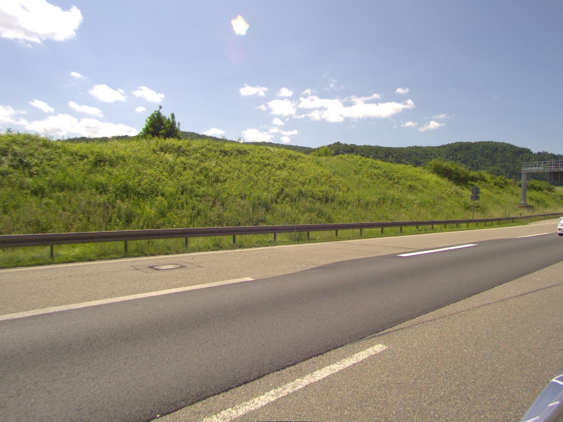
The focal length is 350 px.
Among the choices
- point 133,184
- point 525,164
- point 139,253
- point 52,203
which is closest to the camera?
point 139,253

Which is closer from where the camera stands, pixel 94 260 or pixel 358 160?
pixel 94 260

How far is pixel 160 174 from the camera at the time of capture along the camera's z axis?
701 inches

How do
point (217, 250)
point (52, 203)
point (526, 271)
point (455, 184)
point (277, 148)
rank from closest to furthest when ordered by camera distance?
point (526, 271) < point (217, 250) < point (52, 203) < point (277, 148) < point (455, 184)

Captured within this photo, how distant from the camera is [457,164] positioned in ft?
176

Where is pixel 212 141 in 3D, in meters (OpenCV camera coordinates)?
(-4.77, -4.65, 24.27)

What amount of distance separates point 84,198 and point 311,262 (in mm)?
9829

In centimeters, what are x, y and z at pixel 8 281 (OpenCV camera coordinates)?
(-542, 135, 696)

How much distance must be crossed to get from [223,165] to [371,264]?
1441 centimetres

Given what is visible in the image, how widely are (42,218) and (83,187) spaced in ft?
8.61

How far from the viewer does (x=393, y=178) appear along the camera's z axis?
3635cm

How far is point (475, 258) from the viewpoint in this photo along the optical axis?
1035cm

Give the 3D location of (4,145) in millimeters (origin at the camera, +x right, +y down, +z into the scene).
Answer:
(-11742, -2696, 14839)

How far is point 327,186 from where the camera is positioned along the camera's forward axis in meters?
24.3

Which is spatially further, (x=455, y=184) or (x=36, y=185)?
(x=455, y=184)

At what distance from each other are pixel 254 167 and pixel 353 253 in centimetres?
1270

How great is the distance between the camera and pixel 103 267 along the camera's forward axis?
865cm

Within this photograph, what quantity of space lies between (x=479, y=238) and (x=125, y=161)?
18.1 metres

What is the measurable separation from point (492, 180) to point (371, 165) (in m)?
37.3

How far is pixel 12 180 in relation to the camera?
13180 millimetres

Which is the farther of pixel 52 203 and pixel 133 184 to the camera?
pixel 133 184

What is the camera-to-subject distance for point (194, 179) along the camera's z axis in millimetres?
18788

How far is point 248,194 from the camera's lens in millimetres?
19272
